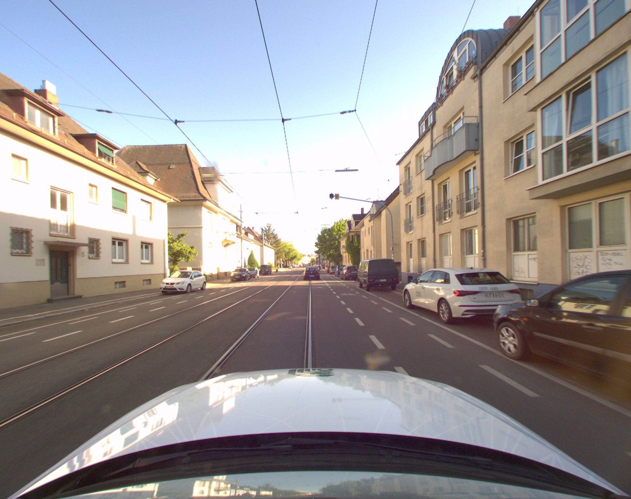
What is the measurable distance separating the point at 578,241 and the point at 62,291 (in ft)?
64.3

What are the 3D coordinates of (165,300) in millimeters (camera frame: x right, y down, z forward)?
(-7530, 2503, 13468)

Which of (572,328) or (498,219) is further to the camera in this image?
(498,219)

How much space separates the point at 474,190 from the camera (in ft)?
39.7

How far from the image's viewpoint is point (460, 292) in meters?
6.79

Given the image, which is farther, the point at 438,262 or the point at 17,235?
the point at 438,262

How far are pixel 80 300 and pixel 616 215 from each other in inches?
758

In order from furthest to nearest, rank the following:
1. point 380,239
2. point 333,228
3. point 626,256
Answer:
point 333,228 > point 380,239 > point 626,256

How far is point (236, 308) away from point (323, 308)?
3.14m

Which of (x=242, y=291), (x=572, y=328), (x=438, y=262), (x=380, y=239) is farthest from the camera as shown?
(x=380, y=239)

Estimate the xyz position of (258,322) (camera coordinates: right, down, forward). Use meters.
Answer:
(-1.62, 2.02, 7.58)

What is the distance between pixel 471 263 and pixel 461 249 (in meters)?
0.79

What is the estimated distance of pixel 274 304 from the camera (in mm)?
11138

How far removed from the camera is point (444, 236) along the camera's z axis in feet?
49.4

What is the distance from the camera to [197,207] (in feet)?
95.5

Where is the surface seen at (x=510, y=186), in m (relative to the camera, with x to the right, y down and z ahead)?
(6.73, -2.14, 9.95)

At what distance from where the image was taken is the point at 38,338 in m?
6.05

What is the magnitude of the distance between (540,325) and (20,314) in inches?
557

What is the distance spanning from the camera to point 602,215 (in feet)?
23.3

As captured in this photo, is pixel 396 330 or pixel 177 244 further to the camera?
pixel 177 244

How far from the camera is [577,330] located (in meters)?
3.43

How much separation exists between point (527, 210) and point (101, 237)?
63.0 feet

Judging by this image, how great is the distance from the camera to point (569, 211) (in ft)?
26.0
